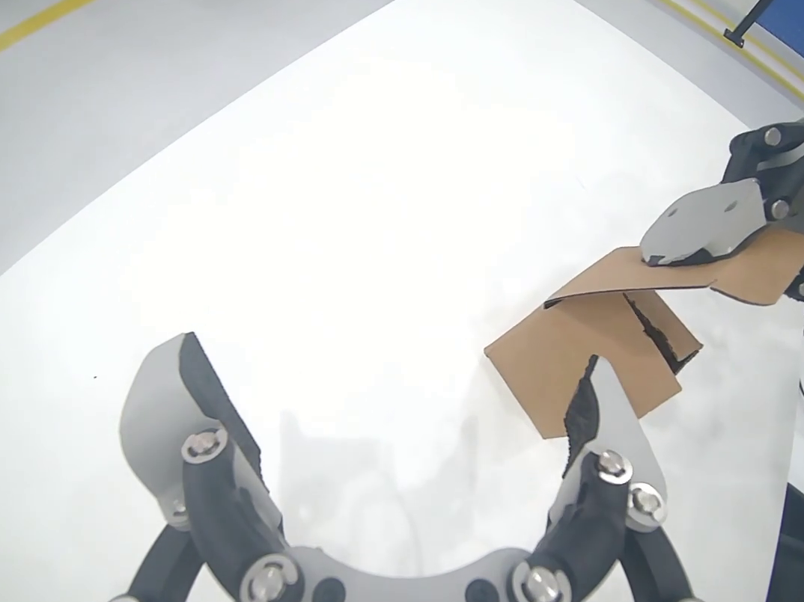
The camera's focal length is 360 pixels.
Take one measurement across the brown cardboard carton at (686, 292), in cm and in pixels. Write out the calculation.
Physical size ≈ 16.5 cm
Edges: (523, 407), (776, 229)
Apparent size = √((776 − 523)² + (407 − 229)²) = 309 px
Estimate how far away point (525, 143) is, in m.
0.36
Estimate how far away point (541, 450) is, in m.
0.25
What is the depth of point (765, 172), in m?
0.15
